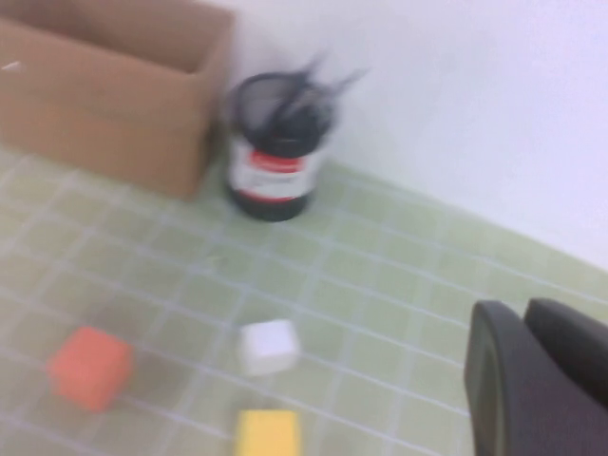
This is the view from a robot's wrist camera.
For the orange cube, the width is five centimetres.
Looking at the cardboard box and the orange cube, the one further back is the cardboard box.
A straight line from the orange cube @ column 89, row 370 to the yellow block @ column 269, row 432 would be twelve centimetres long.
